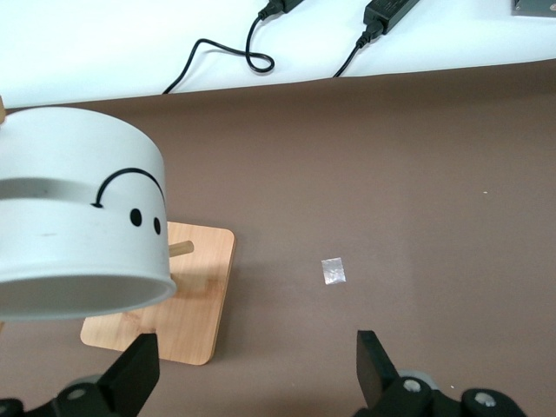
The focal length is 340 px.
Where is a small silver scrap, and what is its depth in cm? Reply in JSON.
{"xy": [334, 271], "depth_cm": 40.6}
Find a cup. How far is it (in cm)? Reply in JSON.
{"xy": [79, 217], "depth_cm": 14.4}
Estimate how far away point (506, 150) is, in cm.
43.9
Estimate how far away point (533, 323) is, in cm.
36.9
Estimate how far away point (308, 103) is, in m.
0.490
